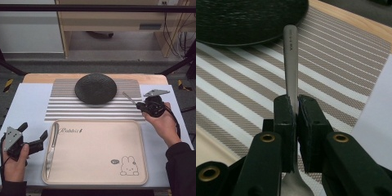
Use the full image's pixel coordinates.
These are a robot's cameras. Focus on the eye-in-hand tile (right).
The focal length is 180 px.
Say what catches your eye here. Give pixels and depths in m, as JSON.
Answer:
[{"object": "black plate", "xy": [236, 19], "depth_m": 0.259}, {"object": "handle", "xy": [291, 61], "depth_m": 0.132}]

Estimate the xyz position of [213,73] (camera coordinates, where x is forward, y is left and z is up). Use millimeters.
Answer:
(211, 100, 30)

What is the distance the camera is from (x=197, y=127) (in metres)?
0.167

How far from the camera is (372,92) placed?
22.0cm

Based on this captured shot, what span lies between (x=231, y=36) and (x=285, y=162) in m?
0.210

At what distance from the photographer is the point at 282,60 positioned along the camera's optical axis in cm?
23.3

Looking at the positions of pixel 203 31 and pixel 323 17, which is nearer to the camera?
pixel 203 31

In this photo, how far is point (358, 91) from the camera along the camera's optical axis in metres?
0.219

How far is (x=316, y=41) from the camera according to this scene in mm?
260

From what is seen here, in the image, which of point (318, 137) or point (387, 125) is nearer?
point (318, 137)

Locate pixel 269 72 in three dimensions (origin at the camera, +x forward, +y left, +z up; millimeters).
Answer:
(220, 30, 31)

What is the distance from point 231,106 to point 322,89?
0.350 ft

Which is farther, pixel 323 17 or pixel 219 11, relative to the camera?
pixel 323 17

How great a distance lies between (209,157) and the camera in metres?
0.157

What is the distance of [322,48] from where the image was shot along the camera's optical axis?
0.253 m

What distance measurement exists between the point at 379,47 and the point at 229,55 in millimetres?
210

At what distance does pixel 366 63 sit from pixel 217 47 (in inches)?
8.00

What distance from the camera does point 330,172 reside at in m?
0.065
